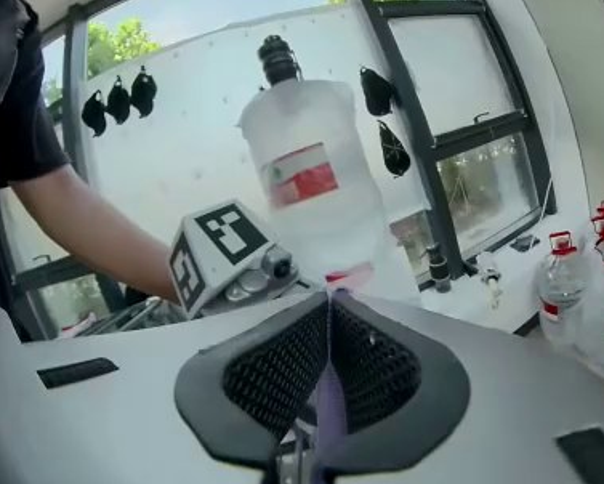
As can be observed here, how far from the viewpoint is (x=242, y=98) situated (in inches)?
39.52

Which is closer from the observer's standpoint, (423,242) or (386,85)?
(386,85)

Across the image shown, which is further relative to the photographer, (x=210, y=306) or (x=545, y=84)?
(x=545, y=84)

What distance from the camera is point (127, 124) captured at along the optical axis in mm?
1004

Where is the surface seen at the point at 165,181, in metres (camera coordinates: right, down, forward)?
(-0.661, -0.257, 1.079)

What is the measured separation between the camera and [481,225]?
4.064 ft

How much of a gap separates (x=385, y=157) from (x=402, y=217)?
0.319m

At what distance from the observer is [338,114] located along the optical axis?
0.451 metres

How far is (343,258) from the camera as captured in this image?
517mm

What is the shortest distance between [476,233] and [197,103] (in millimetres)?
1690

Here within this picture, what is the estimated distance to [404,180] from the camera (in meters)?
1.124

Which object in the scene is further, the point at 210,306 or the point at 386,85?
the point at 386,85

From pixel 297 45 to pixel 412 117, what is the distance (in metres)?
0.699

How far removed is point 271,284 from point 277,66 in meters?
0.527

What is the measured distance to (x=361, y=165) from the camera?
0.481 metres

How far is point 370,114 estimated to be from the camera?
1045 millimetres

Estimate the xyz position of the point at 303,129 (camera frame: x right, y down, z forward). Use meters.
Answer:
(0.000, -0.222, 0.444)
